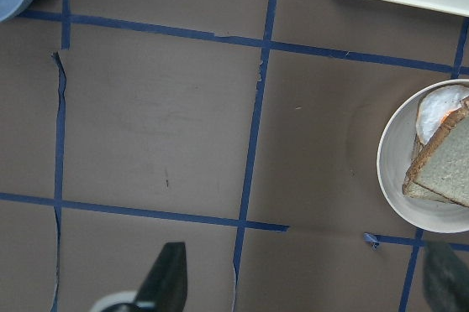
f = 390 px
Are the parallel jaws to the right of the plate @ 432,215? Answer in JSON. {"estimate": false}
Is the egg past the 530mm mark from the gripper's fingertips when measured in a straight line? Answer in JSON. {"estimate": false}
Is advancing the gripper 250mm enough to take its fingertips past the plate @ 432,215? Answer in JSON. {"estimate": false}
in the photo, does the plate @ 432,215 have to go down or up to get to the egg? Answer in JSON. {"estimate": "up"}
